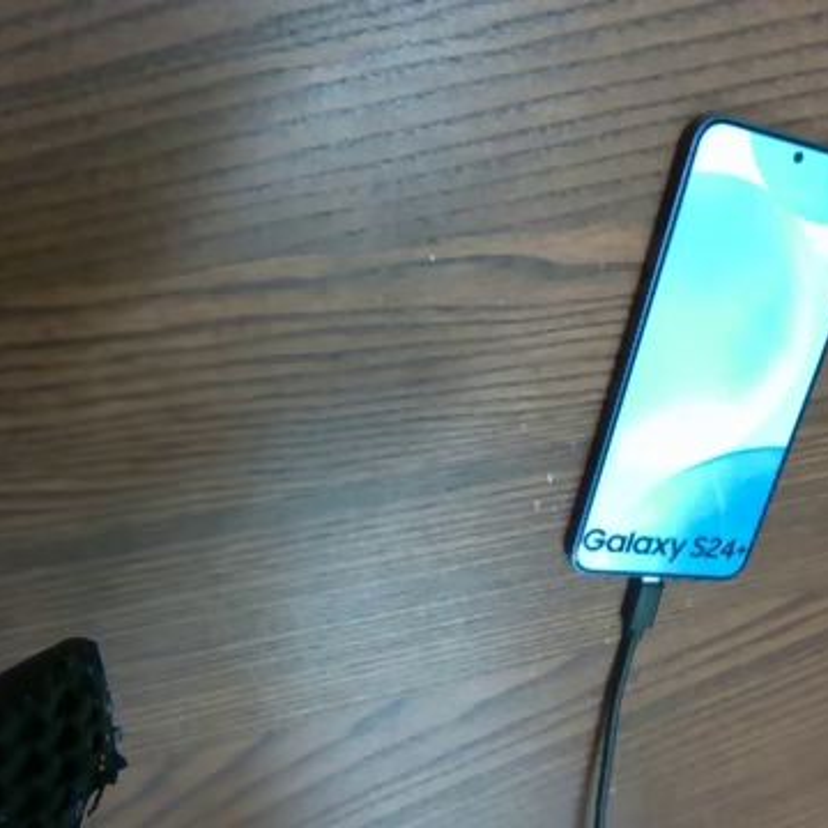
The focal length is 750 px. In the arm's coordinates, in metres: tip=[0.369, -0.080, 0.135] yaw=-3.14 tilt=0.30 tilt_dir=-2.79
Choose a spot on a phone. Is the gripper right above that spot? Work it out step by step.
Phone: pixel (773, 198)
Going straight down, the gripper lands at: (338, 366)
Error right in the image ≈ 0.138 m
Error up in the image ≈ 0.049 m
Image right, in the arm's axes = (cos(yaw), sin(yaw)) = (cos(-3.14), sin(-3.14)) = (-1.000, -0.002)
Image up, in the arm's axes = (-sin(yaw), cos(yaw)) = (0.002, -1.000)
Move = error right × image right + error up × image up = 0.138 × (-1.000, -0.002) + 0.049 × (0.002, -1.000) = (-0.138, -0.049) m
Goal = tip + move = (0.369, -0.080) + (-0.138, -0.049) = (0.231, -0.129) m
Length of the move = √((-0.138)² + (-0.049)²) = 0.146 m
Lined up (within 0.02 m)? 0.146 ≥ 0.02, so no
